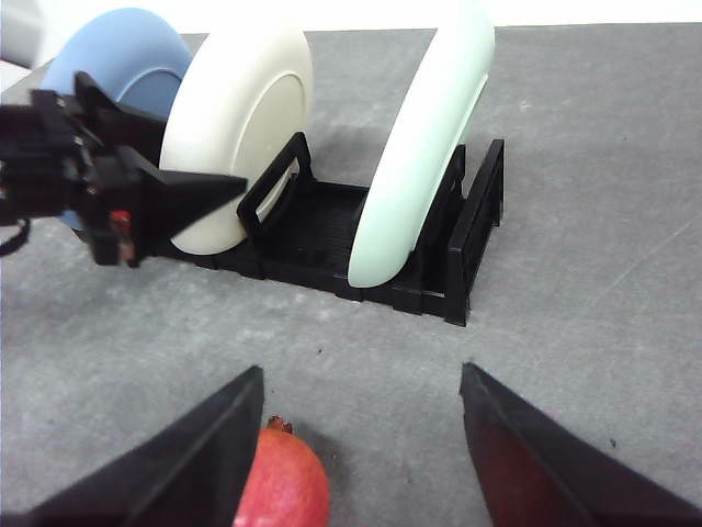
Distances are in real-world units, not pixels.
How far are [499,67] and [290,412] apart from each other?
46.6 cm

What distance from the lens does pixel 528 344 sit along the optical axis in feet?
1.106

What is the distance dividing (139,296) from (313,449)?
8.73 inches

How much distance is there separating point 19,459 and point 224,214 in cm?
22.3

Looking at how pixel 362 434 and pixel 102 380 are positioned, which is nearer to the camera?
pixel 362 434

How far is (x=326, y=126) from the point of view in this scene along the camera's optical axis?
0.570m

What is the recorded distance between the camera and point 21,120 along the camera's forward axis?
0.884 feet

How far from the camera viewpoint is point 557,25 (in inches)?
24.71

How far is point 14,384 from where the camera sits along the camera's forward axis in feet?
1.295

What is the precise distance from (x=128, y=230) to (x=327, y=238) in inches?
7.14

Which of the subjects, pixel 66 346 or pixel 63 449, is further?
pixel 66 346

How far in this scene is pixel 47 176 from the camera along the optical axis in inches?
10.72

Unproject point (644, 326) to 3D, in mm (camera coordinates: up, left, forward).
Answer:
(-43, -188, 330)

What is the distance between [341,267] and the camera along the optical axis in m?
0.385

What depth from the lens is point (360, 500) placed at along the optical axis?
29.0 cm

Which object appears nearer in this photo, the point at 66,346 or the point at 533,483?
the point at 533,483

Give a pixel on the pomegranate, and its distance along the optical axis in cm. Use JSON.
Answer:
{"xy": [284, 484], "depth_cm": 23.8}

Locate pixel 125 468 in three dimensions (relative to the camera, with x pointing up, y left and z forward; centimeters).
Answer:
(-3.2, 3.7, 7.9)
